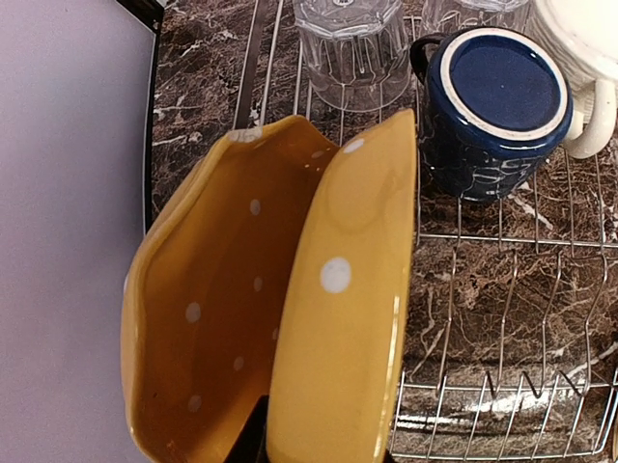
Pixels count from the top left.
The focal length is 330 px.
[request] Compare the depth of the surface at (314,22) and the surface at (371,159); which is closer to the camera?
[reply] The surface at (371,159) is nearer.
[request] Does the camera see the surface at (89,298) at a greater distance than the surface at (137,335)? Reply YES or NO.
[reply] YES
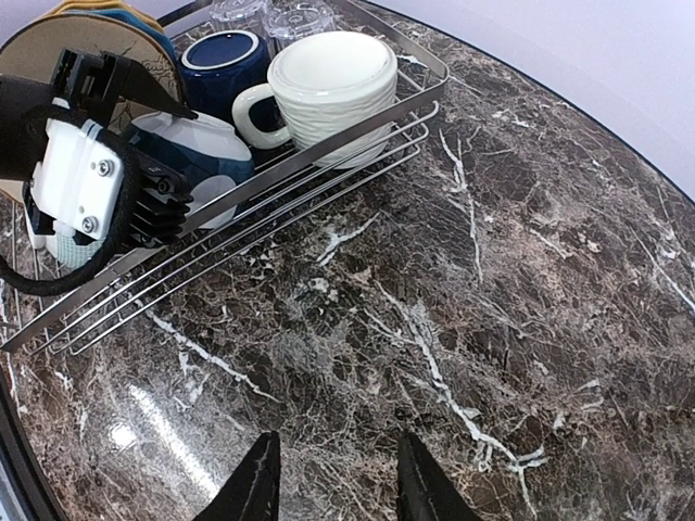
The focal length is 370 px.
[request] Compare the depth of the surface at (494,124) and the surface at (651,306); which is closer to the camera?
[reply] The surface at (651,306) is nearer.
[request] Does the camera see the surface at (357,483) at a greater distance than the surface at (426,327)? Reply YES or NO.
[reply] NO
